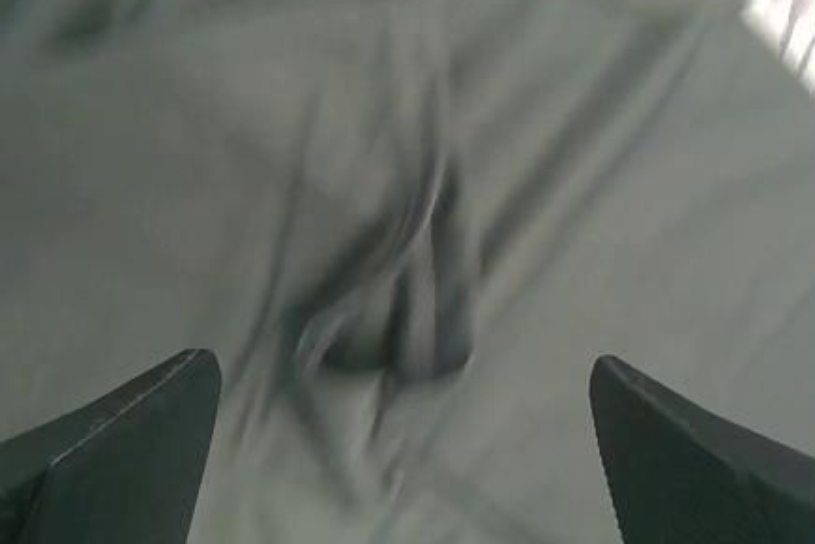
1. Determine the axial distance between the fingertips and the grey fabric at x=296, y=100. Report lengths in millimetres. Number only.
86
2. Which side of the fingers is the grey fabric at x=296, y=100 on, and how far over in millimetres?
left: 29
